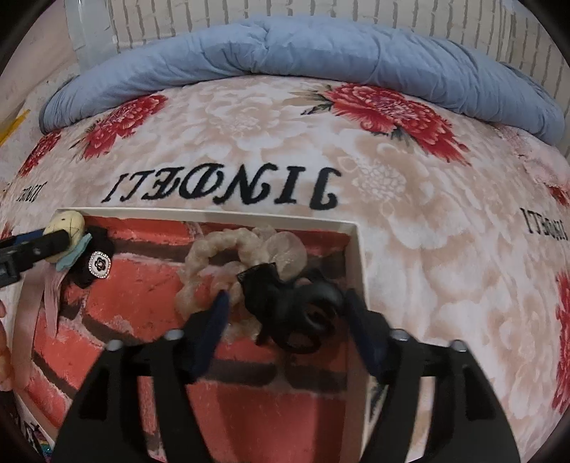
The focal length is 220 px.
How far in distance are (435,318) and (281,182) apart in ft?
0.587

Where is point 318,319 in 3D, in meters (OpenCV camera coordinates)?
(0.018, 0.046, 0.110)

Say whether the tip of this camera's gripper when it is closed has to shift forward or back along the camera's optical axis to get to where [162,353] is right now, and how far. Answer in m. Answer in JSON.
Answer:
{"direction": "back", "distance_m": 0.067}

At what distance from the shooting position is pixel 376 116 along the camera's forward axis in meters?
0.285

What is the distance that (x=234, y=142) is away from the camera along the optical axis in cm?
24.0

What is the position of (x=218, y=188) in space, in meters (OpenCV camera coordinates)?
(-0.064, -0.043, 0.200)

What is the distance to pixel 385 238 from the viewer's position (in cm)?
17.0

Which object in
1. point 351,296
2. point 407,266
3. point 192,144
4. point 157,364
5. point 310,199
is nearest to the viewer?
point 157,364

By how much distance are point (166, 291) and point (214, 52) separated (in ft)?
1.612

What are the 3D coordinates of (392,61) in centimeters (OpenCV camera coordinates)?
(22.5, -36.5, 31.5)

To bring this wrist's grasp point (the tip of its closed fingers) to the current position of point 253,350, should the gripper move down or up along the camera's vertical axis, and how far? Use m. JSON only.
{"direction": "down", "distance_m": 0.037}

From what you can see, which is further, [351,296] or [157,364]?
[351,296]

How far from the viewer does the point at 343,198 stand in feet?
0.638

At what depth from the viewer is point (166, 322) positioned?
13.1cm

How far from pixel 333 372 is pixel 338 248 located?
0.288ft

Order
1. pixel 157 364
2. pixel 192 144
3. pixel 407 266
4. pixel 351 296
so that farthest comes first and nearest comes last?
pixel 192 144, pixel 407 266, pixel 351 296, pixel 157 364

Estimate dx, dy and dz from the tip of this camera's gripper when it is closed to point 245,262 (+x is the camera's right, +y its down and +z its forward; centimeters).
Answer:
(-2.5, -1.9, 0.2)

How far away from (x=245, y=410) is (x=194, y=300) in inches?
3.08

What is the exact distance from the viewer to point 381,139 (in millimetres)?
240

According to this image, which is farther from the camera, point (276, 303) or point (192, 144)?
point (192, 144)

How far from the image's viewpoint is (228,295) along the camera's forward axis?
107mm

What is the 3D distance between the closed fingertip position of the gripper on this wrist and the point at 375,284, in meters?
0.069

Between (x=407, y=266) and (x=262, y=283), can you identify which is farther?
(x=407, y=266)

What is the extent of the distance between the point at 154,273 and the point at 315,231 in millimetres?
129

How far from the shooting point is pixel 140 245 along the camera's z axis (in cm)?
16.3

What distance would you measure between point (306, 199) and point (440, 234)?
5.09 inches

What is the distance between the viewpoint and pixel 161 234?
0.167m
